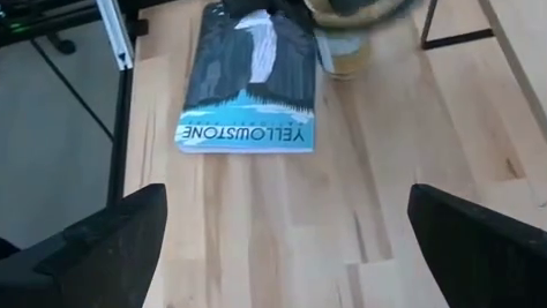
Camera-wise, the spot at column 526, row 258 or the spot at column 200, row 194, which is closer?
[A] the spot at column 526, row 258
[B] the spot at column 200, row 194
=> A
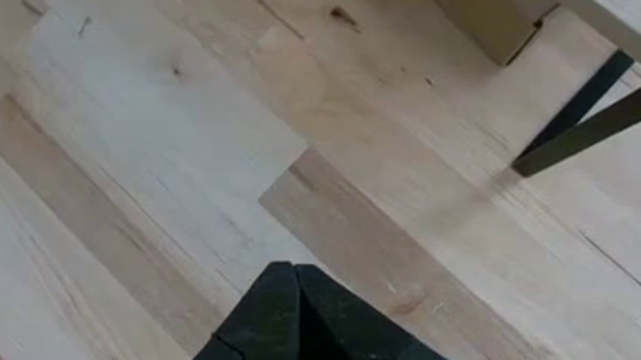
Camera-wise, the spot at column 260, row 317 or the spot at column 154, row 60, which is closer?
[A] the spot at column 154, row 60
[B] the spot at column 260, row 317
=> B
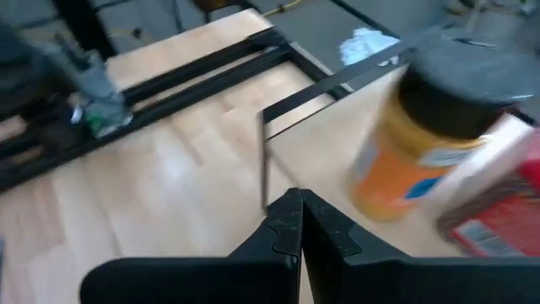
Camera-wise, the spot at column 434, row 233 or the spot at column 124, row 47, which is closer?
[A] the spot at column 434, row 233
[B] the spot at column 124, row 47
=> A
